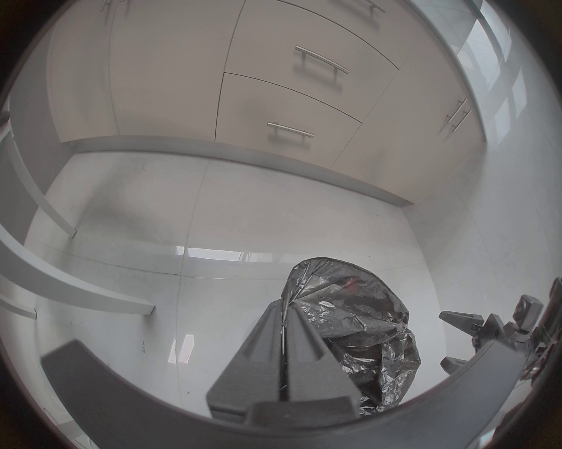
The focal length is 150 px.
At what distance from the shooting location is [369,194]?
0.84 metres

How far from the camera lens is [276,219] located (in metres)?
0.51

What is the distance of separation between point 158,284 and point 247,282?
0.22 metres

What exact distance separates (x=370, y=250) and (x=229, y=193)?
0.61 metres

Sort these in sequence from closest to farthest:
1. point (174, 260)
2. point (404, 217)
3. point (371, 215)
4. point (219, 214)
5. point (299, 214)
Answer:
point (174, 260), point (219, 214), point (299, 214), point (371, 215), point (404, 217)

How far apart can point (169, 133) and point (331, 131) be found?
54.2 cm

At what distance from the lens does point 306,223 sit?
0.54m

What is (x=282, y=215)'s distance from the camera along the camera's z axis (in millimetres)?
525

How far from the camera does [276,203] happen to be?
21.54 inches

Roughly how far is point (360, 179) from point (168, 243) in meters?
0.79

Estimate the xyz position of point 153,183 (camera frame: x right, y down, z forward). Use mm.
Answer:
(-434, -143, 412)

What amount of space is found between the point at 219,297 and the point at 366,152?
70.3 centimetres

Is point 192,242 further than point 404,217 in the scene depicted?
No

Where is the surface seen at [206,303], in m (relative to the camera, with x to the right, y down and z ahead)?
(-0.173, 0.183, 0.307)

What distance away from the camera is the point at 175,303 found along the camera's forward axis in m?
0.28

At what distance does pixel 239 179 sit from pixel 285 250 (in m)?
0.32

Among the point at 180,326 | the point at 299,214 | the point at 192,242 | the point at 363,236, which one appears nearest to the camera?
the point at 180,326

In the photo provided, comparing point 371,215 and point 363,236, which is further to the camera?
point 371,215

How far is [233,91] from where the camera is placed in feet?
1.05

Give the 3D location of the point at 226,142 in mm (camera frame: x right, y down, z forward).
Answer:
(-185, -279, 458)

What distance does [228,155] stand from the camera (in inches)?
22.04

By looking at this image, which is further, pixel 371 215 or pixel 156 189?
pixel 371 215

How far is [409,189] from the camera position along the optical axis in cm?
71.7
